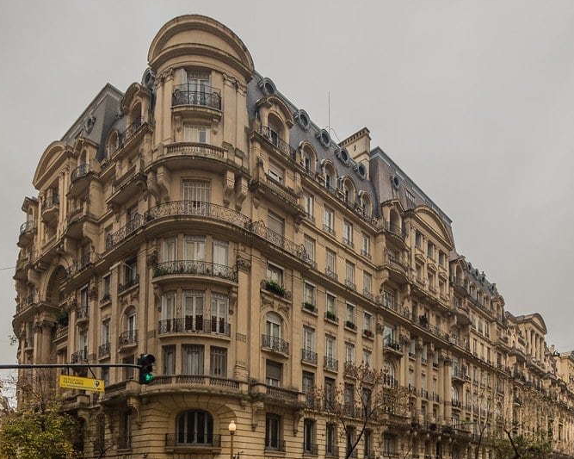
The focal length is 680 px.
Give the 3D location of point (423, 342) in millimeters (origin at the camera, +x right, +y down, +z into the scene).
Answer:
(12944, 10660, 63809)

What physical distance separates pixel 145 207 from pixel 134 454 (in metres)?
15.0

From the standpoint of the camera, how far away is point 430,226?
217 ft

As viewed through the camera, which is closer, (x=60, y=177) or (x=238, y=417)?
(x=238, y=417)

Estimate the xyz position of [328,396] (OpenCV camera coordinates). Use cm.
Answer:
(295, 1191, 4835)

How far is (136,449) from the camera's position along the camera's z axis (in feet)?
131

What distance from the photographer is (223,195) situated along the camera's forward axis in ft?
141

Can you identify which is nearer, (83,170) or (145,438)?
(145,438)

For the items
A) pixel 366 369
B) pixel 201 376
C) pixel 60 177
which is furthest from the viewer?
pixel 60 177

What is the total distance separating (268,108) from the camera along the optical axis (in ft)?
155

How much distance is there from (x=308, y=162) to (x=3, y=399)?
46.6 meters

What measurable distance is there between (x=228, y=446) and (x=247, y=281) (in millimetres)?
9992

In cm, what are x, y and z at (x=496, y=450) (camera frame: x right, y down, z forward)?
(2007, 2123, 6398)

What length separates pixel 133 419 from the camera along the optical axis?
40432 mm

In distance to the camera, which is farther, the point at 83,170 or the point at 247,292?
the point at 83,170

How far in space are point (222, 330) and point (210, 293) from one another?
2326mm

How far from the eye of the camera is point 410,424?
57.0 meters

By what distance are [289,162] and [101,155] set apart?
15.4 metres

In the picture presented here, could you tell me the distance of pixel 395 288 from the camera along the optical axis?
60.3 meters

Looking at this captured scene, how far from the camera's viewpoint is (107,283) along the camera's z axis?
159 feet

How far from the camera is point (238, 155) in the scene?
1726 inches

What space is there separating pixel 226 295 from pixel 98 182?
1634cm

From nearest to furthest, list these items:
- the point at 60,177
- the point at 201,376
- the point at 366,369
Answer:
the point at 201,376 → the point at 366,369 → the point at 60,177
